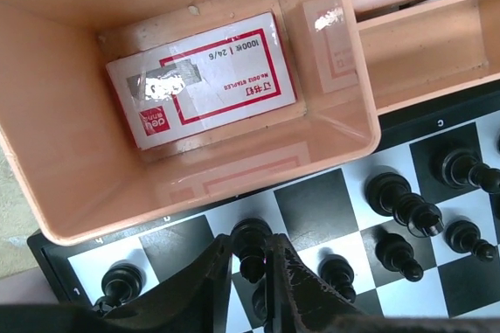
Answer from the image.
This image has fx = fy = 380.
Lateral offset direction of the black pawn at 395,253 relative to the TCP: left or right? I'd say right.
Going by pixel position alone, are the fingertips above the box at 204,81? No.
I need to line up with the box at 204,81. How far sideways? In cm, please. I'd say 2.0 centimetres left.
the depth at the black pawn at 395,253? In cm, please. It's roughly 17.1 centimetres from the lens.
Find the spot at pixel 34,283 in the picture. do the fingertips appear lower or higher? In the picture, the fingertips appear higher than the spot at pixel 34,283.
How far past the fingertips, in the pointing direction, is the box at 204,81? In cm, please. It's 4.8 centimetres.
